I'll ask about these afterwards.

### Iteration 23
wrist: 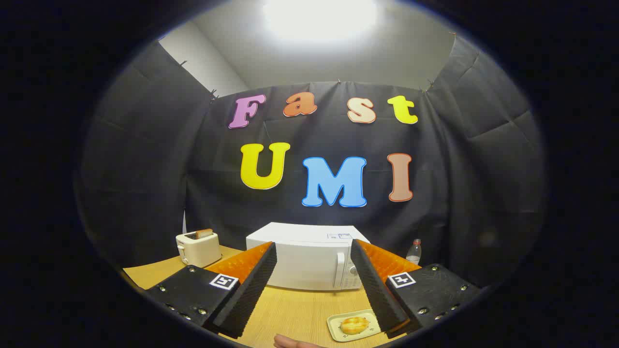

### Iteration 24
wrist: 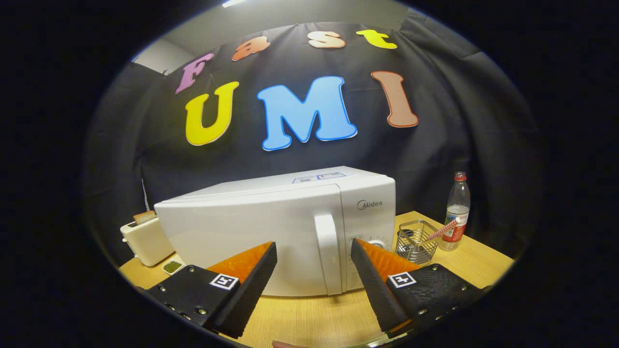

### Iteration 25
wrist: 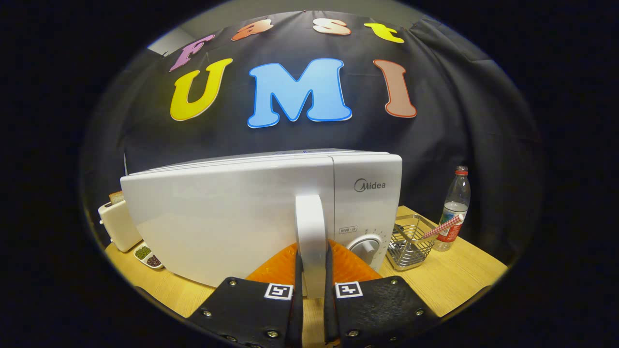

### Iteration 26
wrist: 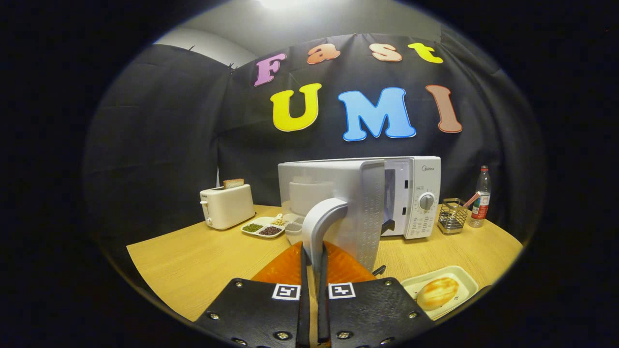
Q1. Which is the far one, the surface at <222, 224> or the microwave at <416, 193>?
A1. The surface at <222, 224>.

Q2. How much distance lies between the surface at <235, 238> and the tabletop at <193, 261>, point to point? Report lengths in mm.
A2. 178 mm.

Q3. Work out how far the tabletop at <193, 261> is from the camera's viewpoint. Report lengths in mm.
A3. 265 mm.

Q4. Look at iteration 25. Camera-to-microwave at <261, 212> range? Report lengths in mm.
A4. 123 mm.

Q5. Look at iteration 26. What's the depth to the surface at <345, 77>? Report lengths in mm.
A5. 642 mm.

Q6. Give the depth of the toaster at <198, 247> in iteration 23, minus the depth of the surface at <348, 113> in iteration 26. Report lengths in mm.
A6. -196 mm.

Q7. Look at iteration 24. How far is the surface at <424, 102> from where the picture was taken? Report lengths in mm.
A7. 454 mm.

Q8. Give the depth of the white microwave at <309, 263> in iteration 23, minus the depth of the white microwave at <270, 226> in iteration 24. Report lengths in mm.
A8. 255 mm.

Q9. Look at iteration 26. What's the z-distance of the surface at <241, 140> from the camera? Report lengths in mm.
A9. 865 mm.

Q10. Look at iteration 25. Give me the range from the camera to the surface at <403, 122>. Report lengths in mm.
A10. 447 mm.

